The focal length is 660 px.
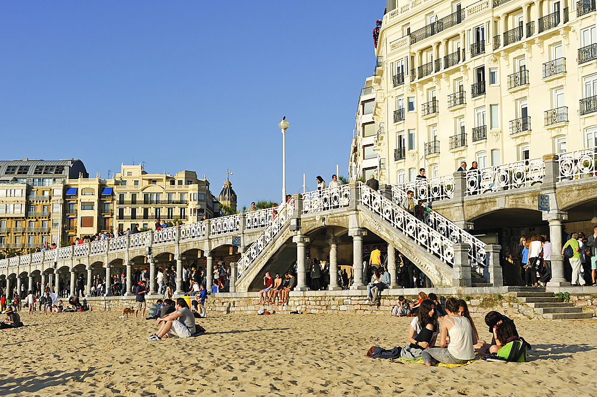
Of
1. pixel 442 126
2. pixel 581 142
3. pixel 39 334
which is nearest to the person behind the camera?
pixel 39 334

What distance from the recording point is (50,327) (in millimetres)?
22703

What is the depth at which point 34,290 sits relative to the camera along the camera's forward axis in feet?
199

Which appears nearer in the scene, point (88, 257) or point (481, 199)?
point (481, 199)

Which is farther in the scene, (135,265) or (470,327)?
(135,265)

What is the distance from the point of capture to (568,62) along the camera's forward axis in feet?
114

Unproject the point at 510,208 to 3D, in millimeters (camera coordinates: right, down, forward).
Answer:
(6614, 299, 20609)

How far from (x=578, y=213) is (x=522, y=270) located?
260 centimetres

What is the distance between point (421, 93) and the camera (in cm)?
4294

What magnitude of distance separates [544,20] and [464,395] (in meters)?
32.3

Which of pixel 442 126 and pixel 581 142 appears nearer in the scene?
pixel 581 142

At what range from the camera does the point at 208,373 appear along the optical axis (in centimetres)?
998

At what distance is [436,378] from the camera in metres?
9.14

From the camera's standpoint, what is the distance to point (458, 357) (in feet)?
32.7

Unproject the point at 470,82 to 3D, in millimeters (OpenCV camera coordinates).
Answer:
(10350, -6960, 39625)

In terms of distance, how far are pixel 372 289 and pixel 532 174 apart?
6127 millimetres

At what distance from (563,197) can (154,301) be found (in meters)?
22.0

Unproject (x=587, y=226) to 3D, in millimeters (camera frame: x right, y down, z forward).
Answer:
(9986, 969, 22766)

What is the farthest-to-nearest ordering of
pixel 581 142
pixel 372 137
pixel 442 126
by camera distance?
pixel 372 137
pixel 442 126
pixel 581 142

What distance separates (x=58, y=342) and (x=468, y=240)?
11.6 m

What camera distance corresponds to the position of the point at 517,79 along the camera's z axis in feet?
122

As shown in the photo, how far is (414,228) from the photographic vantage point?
20703mm

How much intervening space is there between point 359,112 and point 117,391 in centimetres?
6564
